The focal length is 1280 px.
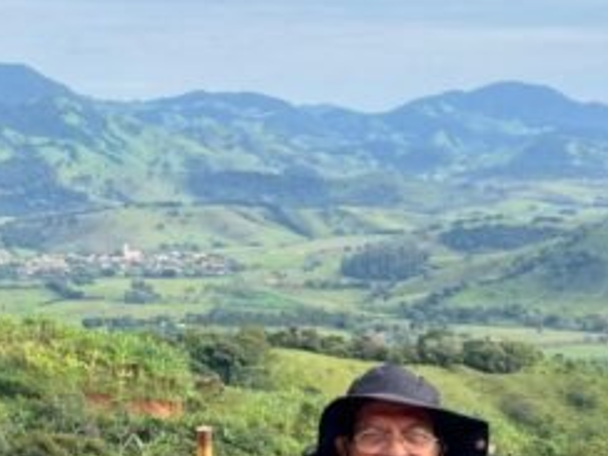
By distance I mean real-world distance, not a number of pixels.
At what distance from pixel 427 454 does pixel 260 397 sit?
208 ft

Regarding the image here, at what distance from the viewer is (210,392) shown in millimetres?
65169

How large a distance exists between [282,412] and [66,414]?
14779 mm

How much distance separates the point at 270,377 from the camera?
7906 centimetres

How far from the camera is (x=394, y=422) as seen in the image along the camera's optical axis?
4.32 metres

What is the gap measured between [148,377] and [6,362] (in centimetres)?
787

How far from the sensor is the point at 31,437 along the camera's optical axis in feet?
139

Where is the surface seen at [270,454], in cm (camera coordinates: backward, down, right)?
(-4828, 865, -128)

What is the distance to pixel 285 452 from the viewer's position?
48793 mm

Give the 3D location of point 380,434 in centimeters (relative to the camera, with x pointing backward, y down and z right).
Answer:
(-430, 70, 26)

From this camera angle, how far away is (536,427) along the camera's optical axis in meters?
79.6

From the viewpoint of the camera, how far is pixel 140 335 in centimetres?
7732

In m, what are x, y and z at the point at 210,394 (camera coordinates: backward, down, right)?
(-64.60, 8.53, -4.76)

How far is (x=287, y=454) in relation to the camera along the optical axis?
4650cm

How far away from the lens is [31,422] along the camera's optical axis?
49.8 meters
